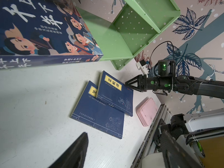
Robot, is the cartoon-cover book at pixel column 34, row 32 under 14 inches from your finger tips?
yes

